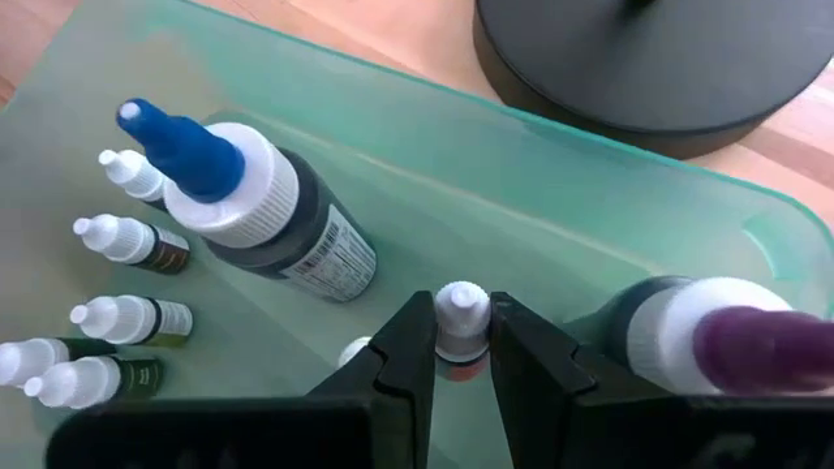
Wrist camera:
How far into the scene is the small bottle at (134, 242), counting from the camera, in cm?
16.2 centimetres, roughly.
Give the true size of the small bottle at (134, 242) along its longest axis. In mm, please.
Looks like 44 millimetres.
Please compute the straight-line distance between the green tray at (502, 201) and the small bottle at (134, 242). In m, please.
Close to 0.148 metres.
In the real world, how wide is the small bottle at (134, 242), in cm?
I'd put it at 1.7 centimetres.
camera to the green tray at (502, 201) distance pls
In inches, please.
7.3 inches.
